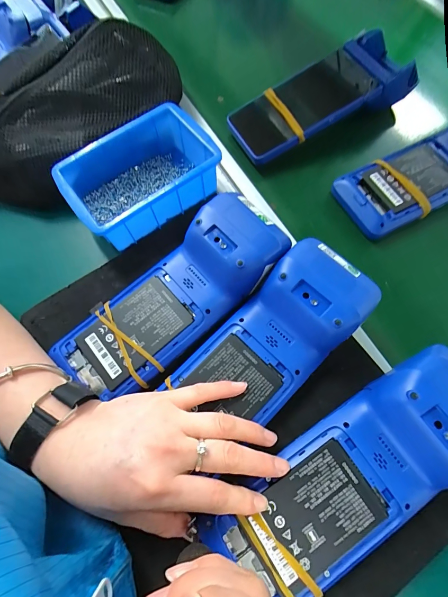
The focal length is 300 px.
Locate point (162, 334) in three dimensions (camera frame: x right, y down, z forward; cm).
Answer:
(-5.3, 3.1, 25.4)

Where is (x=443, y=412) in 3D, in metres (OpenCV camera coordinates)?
(0.147, 0.076, 0.198)

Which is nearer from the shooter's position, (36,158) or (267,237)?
(267,237)

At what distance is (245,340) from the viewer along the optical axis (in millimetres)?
249

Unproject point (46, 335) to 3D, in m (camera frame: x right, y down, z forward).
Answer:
(-0.165, 0.034, 0.275)

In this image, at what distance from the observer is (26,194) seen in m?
0.32

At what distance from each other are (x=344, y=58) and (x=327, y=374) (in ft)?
1.24

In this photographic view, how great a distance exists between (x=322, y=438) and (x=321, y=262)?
0.14 m

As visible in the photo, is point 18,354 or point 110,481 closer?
point 110,481

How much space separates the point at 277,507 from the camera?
207 mm

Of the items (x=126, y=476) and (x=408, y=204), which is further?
(x=408, y=204)

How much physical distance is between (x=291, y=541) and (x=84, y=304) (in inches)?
10.13

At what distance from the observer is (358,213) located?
1.020 feet

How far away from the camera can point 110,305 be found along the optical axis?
0.27 m

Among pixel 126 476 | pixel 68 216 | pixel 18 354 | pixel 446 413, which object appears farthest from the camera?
pixel 68 216

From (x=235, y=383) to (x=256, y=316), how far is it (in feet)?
0.20

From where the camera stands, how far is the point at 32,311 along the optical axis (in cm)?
28.7

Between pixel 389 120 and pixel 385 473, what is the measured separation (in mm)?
411

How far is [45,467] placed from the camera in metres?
0.18

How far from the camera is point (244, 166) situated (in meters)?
0.35

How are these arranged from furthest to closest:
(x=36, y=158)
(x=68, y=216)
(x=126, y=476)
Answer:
(x=68, y=216) > (x=36, y=158) > (x=126, y=476)

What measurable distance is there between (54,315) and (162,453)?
180 millimetres

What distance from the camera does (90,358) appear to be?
25.4 centimetres
